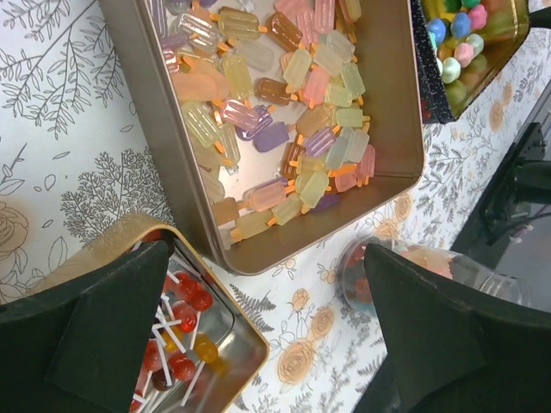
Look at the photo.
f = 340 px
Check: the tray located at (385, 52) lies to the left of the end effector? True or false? False.
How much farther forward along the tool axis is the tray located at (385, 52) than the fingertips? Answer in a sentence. To be level with the tray located at (385, 52), the gripper must still advance 173 millimetres.
